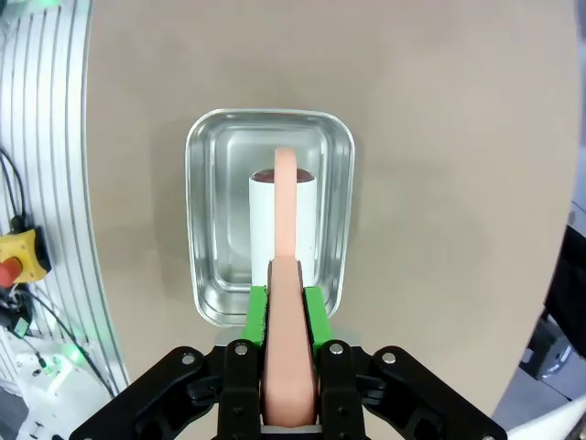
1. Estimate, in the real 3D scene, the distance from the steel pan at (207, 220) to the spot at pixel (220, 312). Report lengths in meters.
0.086
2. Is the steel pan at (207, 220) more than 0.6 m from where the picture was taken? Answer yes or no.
No.
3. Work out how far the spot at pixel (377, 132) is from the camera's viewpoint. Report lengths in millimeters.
301
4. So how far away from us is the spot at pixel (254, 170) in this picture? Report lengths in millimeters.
301
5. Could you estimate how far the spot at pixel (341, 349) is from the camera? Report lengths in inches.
4.2
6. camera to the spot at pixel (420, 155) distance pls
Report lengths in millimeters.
312
